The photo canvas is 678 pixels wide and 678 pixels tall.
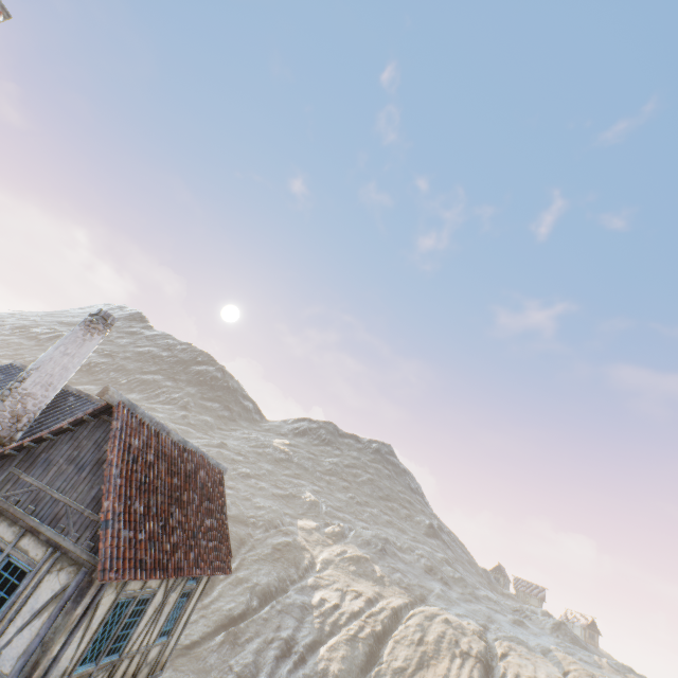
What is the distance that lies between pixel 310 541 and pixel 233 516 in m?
12.2

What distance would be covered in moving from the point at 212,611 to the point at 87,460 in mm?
30198

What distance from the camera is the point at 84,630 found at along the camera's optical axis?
6828 mm

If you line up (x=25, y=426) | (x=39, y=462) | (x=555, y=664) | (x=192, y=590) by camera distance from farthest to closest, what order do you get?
(x=555, y=664)
(x=192, y=590)
(x=25, y=426)
(x=39, y=462)

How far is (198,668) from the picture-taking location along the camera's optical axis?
2422cm

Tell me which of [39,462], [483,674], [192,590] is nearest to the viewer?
[39,462]

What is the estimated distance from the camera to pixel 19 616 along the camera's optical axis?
21.3 feet

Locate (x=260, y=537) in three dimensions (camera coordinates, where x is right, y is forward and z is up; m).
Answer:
(-10.24, 43.97, -25.76)

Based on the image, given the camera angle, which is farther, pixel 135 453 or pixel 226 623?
pixel 226 623

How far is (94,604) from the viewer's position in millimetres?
6828

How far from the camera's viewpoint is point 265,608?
31938 mm

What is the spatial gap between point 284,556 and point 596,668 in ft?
136

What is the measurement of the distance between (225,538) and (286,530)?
133 ft

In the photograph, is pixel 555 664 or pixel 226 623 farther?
pixel 555 664

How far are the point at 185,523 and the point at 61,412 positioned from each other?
5507 millimetres

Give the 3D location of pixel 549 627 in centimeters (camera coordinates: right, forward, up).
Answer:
(3383, 5453, -4644)

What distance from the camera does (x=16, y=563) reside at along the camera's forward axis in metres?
6.99

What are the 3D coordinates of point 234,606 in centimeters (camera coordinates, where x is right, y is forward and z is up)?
(-939, 3052, -2408)

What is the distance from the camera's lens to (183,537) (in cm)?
976

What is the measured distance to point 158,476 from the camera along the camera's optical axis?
30.8ft

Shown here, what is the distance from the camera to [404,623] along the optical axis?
36438 mm

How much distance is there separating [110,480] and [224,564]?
672cm

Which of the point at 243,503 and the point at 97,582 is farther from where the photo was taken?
the point at 243,503
